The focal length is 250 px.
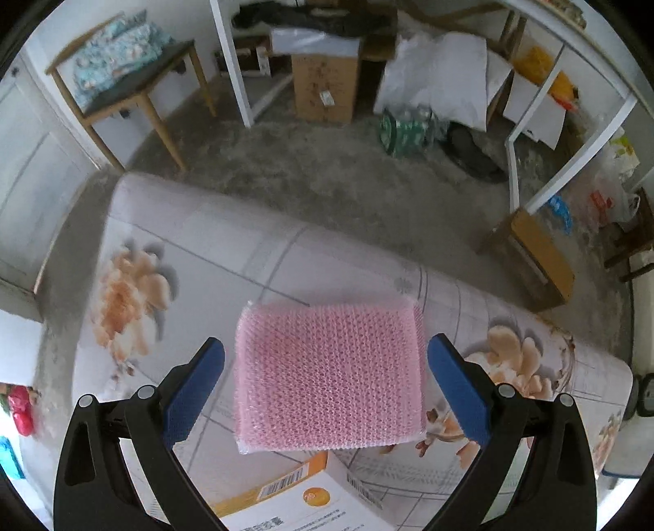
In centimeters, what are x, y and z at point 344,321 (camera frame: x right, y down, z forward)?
(1.0, 2.7, 12.5)

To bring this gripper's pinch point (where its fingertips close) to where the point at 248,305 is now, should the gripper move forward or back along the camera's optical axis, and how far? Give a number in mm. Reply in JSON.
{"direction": "forward", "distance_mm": 26}

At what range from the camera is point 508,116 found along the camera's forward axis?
0.845 m

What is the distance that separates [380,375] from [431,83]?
109.4 centimetres

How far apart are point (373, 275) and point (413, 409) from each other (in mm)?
92

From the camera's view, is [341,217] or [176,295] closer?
[176,295]

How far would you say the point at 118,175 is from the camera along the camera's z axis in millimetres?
791

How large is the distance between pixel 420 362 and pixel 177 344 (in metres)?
0.153

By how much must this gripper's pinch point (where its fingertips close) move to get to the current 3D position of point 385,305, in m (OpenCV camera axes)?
(0.031, -0.016, 0.000)

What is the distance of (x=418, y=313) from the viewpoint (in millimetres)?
133

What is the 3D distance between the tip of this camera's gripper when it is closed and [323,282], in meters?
0.043

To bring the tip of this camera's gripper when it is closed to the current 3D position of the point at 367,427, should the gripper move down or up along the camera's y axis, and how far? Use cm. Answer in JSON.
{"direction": "down", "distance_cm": 4.5}

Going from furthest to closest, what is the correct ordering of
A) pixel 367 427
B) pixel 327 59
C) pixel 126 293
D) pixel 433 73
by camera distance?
pixel 433 73 → pixel 327 59 → pixel 126 293 → pixel 367 427

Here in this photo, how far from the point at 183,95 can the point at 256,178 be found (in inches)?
33.04

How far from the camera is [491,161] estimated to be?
2.714ft

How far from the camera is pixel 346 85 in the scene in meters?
0.698

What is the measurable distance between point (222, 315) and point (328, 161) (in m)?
0.760

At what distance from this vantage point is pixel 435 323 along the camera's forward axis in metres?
0.152

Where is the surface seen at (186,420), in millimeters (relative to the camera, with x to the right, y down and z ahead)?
(-48, 53, 65)

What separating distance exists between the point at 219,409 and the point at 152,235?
146 mm

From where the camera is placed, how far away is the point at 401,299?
0.160 m

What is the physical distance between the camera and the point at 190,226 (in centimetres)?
17.8

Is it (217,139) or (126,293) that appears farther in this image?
(217,139)

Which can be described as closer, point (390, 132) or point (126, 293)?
point (126, 293)

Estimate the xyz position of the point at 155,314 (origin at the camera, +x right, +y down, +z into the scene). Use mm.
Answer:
(-123, 34, 149)

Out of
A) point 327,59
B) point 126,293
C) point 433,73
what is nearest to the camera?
point 126,293

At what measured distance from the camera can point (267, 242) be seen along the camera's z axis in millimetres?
176
